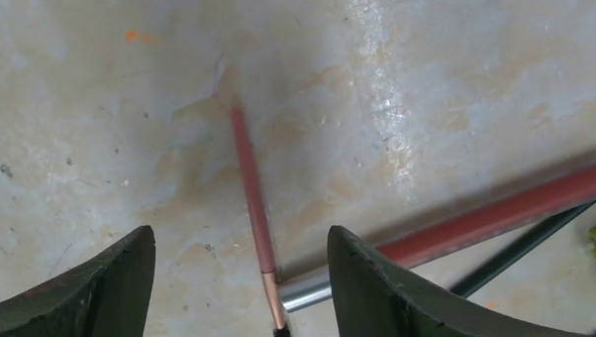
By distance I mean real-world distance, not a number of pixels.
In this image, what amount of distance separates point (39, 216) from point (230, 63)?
0.10 metres

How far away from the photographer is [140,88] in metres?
0.14

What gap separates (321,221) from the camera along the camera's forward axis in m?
0.17

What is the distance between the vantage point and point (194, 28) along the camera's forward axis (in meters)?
0.14

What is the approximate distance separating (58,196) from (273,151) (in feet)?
0.28

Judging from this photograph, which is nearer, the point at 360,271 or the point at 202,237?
the point at 360,271

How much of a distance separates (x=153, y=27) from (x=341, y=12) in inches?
2.42

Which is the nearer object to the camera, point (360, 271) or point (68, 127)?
point (360, 271)

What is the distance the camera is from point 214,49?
0.466 feet

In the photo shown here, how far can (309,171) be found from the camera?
6.33 inches

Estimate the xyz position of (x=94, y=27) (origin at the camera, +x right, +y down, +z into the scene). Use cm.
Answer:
(-6.8, -4.7, 13.6)

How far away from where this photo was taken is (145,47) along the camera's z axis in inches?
5.50

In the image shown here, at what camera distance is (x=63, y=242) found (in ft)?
0.54

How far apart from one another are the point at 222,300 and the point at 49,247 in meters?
0.07

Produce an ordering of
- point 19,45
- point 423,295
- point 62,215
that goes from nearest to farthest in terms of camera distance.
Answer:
1. point 423,295
2. point 19,45
3. point 62,215

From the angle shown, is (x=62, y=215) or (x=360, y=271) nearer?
(x=360, y=271)

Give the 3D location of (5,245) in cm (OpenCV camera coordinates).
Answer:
(-12.0, 3.2, 16.3)

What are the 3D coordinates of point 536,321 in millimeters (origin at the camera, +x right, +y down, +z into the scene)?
(102, 66, 193)

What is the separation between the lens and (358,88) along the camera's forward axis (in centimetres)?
15.1

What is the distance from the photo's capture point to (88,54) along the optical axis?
0.14m

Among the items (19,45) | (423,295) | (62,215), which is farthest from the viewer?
(62,215)

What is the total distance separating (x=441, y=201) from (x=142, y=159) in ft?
0.37
